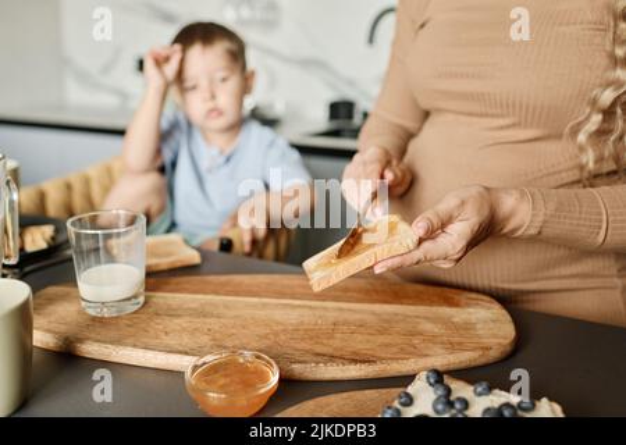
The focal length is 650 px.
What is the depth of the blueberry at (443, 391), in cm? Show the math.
Edges: (432, 390), (451, 390)
Actual size ≈ 2.0 cm
Apparent size = 451 - 432 = 19 px
Depth = focal length · actual size / apparent size = 650 · 2.0 / 19 = 68.4 cm
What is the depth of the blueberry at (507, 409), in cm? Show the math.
Edges: (498, 409), (517, 409)
Actual size ≈ 2.0 cm
Apparent size = 517 - 498 = 19 px
Depth = focal length · actual size / apparent size = 650 · 2.0 / 19 = 68.4 cm
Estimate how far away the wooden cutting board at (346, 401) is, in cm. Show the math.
Edges: (275, 416), (401, 389)
Actual size ≈ 15.1 cm
Apparent size = √((401 - 275)² + (416 - 389)²) = 129 px
Depth = focal length · actual size / apparent size = 650 · 15.1 / 129 = 76.1 cm
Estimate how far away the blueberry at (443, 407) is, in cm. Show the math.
Edges: (431, 406), (451, 406)
Actual size ≈ 2.1 cm
Apparent size = 451 - 431 = 20 px
Depth = focal length · actual size / apparent size = 650 · 2.1 / 20 = 68.2 cm
